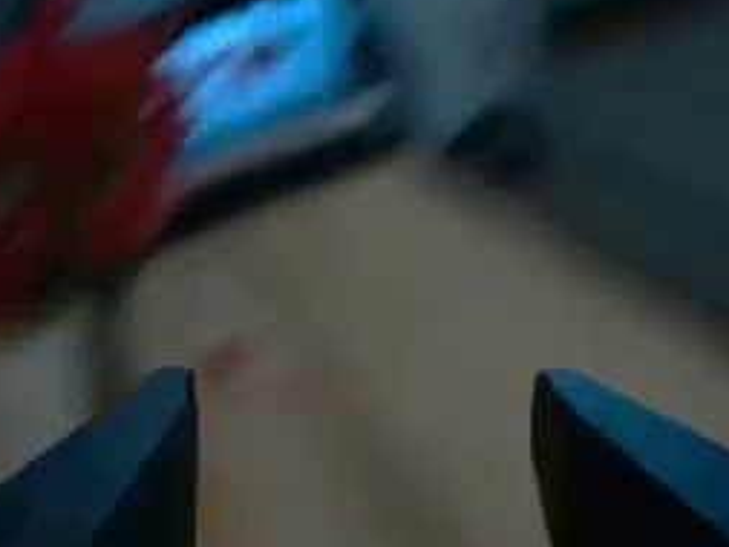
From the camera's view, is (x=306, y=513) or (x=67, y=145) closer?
(x=67, y=145)

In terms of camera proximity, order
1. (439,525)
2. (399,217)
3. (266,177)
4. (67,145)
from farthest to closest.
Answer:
(266,177) → (399,217) → (439,525) → (67,145)

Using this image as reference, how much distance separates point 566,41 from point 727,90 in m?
0.798

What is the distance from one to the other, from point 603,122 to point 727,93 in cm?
38.8

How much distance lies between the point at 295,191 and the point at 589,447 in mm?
938

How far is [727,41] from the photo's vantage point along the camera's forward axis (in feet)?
10.919

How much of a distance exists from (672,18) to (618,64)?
46.3cm

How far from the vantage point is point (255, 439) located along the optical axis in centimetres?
68.3

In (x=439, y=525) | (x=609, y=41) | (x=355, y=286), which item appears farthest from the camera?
(x=609, y=41)

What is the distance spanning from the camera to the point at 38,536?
0.211 feet

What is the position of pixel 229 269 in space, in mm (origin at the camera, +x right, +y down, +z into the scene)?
(-133, -4, 904)

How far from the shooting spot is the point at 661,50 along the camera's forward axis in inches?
132.87

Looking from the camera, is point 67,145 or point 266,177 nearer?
point 67,145

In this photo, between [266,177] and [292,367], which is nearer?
[292,367]

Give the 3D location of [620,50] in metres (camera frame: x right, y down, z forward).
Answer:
(0.919, -0.808, 3.451)

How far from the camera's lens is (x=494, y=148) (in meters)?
0.986

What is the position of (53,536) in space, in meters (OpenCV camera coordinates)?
(-0.022, 0.018, 0.064)

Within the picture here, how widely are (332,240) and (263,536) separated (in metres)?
0.374

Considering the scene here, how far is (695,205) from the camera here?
2444mm

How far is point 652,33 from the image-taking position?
3.524 metres

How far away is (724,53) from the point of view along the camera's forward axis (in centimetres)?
323.5

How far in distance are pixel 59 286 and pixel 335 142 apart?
2.250ft

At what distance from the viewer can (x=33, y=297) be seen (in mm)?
408
